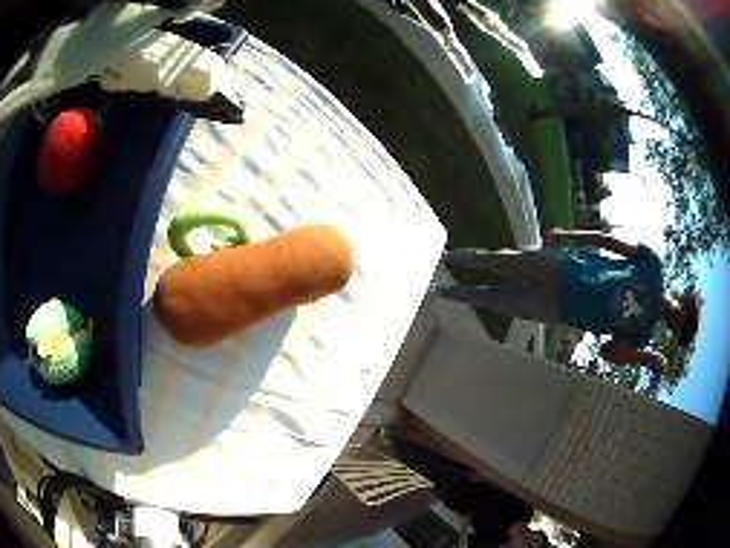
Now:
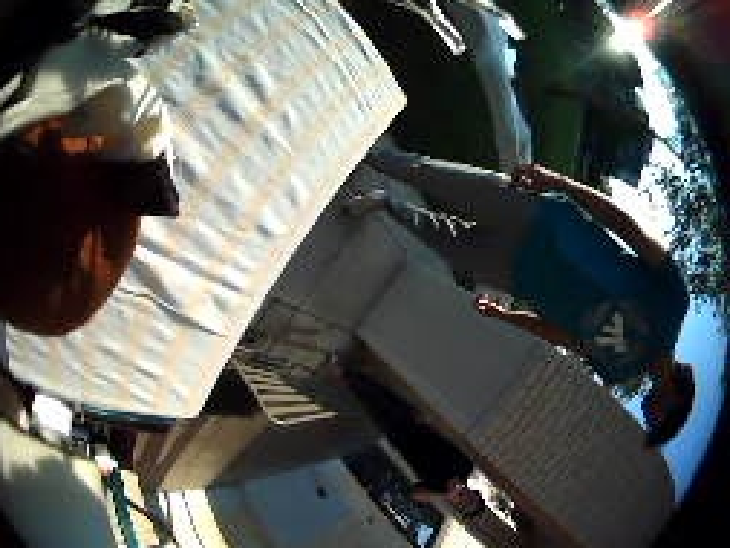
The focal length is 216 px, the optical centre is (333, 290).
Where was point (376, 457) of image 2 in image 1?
[429, 524]
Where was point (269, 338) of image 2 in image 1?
hidden
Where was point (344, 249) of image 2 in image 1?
hidden
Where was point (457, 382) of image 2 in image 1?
[507, 435]
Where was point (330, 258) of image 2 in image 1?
hidden
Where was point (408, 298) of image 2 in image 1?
[448, 364]
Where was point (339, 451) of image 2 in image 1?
[391, 522]
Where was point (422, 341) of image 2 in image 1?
[468, 404]
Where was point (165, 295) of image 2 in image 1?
[296, 428]
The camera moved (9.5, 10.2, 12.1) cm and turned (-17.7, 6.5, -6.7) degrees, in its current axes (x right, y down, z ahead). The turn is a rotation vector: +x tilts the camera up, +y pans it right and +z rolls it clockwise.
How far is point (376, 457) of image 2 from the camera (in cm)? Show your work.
Match in image 1: (429, 524)
Lens distortion: too large to triangulate
Depth by eye: about 431.2 cm
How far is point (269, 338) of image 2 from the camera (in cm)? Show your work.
Match in image 1: hidden, so can't triangulate
Depth by eye: about 132.7 cm
